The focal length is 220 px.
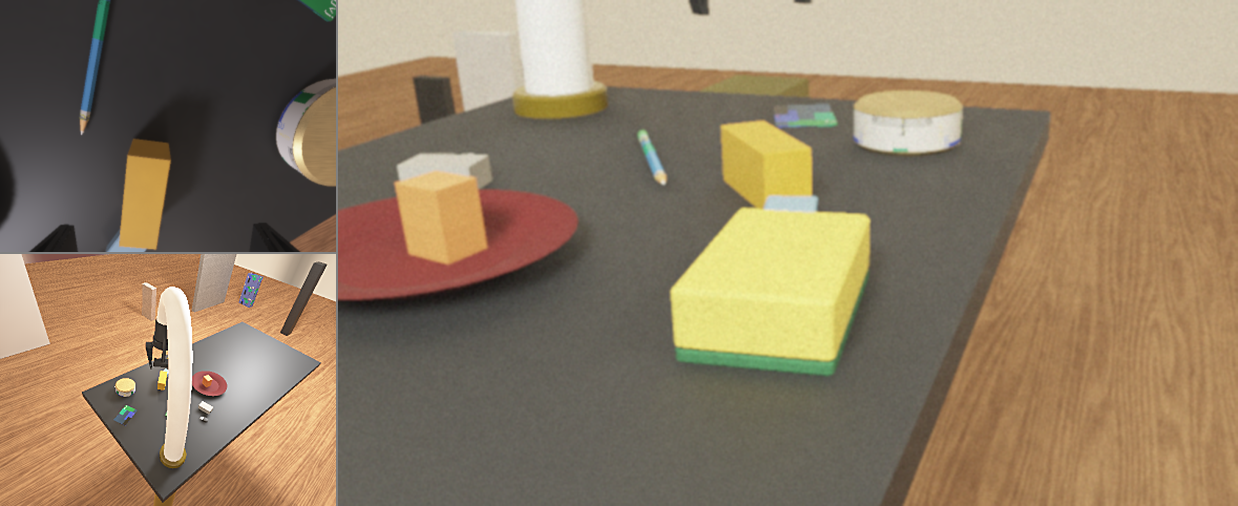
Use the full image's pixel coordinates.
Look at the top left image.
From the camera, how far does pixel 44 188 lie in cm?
20.7

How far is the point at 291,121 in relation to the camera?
17.8cm

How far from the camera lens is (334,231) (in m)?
1.157

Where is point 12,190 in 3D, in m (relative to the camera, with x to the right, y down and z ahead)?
(-0.145, 0.062, 0.206)

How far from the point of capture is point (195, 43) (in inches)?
7.17

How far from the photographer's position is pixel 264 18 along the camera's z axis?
0.180 meters

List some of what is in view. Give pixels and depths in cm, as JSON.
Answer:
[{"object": "pencil", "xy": [97, 44], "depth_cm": 17.3}, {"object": "block", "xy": [144, 193], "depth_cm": 16.8}]

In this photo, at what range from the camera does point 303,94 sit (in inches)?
7.21

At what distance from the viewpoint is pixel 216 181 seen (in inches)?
8.34

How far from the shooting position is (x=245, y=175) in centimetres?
21.1
